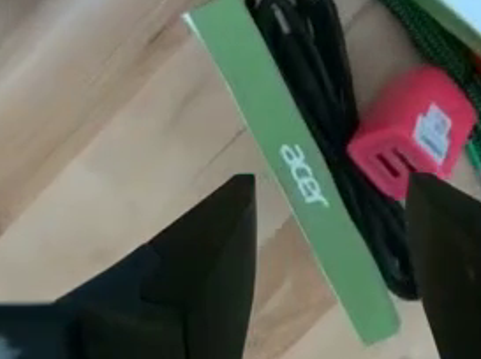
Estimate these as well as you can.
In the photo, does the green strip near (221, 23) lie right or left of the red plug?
left
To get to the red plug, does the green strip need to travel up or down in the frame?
down
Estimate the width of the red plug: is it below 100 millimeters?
Yes
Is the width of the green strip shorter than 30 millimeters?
Yes
